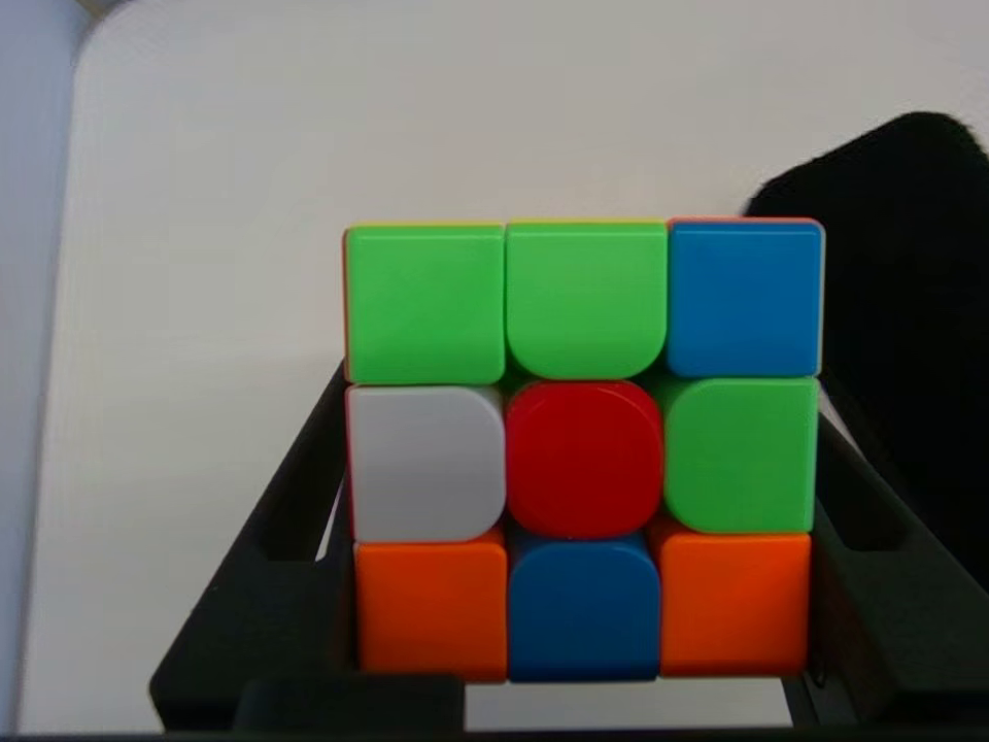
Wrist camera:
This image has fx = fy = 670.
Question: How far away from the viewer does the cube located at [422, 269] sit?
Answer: 7.8 cm

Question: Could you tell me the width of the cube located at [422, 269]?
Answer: 1.9 cm

